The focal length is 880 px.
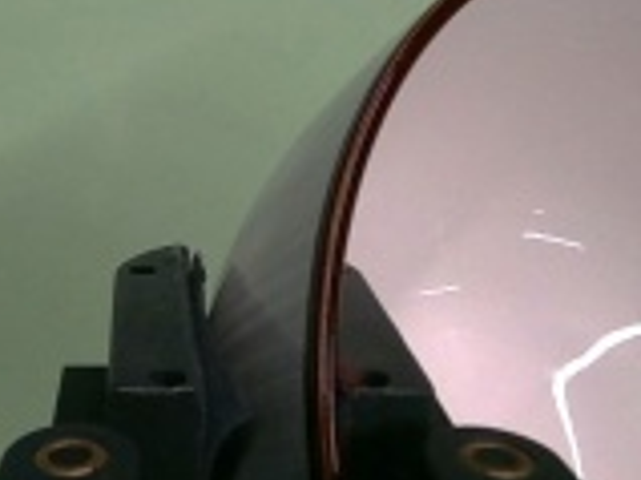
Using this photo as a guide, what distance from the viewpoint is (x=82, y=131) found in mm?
208

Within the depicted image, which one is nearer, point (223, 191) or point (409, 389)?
point (409, 389)

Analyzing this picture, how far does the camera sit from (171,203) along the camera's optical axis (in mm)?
213

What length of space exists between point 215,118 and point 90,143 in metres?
0.036

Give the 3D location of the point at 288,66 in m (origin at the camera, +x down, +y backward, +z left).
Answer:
(-0.048, -0.248, 0.010)

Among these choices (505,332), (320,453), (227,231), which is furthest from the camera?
(227,231)

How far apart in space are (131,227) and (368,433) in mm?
142

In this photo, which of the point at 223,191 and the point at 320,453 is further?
the point at 223,191

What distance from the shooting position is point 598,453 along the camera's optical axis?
6.18 inches

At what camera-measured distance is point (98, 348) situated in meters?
0.190

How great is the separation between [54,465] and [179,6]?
18.9cm

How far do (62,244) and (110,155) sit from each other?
27 millimetres

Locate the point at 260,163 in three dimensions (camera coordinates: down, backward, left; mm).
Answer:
(-20, -231, 16)

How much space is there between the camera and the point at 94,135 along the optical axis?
20.9 centimetres

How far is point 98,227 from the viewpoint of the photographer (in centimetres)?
20.1

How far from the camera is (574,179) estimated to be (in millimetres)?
142

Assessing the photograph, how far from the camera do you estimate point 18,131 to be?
199 mm

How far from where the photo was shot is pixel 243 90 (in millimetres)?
237

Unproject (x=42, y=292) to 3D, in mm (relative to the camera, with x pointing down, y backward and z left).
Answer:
(12, -188, 62)

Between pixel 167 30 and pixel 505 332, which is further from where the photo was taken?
pixel 167 30

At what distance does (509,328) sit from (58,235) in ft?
0.331

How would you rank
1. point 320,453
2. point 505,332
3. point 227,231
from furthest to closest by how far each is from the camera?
1. point 227,231
2. point 505,332
3. point 320,453

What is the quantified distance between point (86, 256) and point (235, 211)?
0.042 m
